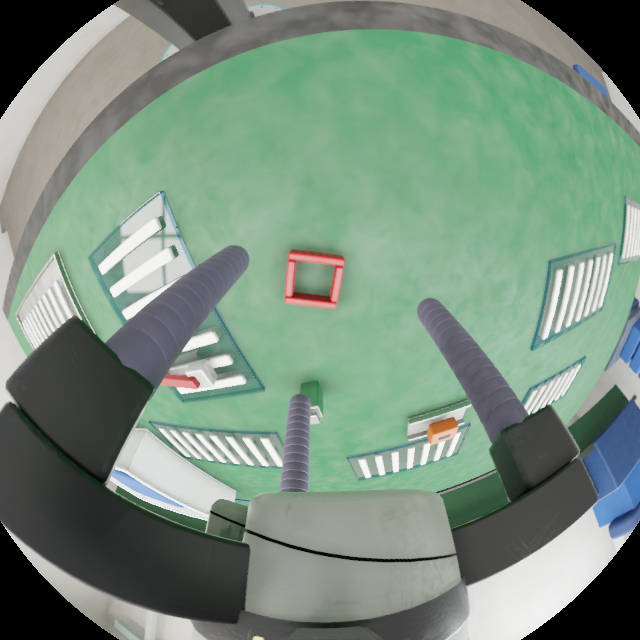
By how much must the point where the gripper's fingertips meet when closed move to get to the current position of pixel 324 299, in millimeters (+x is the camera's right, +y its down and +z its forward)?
(3, -27, 101)

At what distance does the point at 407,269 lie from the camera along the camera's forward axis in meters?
0.237

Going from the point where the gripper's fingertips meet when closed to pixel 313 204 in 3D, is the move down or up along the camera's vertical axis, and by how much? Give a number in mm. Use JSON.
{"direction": "up", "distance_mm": 118}

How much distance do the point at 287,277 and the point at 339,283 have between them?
0.053 metres

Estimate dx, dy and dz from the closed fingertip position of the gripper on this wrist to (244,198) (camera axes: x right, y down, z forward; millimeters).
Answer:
(-77, -127, 56)

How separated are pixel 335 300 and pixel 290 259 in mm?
63

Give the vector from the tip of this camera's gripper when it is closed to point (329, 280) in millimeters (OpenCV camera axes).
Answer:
(8, -48, 103)

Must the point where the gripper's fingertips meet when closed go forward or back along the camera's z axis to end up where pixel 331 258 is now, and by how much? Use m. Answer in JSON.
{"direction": "forward", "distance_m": 0.073}

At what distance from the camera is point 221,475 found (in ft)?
1.856

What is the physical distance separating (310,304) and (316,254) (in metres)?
0.053

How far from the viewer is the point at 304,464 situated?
0.117 meters

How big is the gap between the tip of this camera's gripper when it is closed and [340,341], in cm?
14.9

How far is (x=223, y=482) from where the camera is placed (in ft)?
1.995

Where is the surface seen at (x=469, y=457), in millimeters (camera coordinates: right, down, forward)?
(500, 460, 548)

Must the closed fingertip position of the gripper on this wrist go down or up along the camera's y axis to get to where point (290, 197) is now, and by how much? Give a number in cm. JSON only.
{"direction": "up", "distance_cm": 12.4}

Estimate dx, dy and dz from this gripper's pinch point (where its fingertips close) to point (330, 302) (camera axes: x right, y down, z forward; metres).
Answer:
(0.009, -0.024, 0.098)

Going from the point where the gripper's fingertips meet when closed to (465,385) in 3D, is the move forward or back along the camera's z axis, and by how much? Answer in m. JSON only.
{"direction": "back", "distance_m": 0.066}

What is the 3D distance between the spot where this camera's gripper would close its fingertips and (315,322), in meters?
0.131

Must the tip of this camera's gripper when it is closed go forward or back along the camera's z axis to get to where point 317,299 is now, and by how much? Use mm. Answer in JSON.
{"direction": "forward", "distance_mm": 99}

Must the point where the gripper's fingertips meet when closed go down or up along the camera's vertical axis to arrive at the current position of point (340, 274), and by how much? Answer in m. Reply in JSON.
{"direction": "up", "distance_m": 0.050}
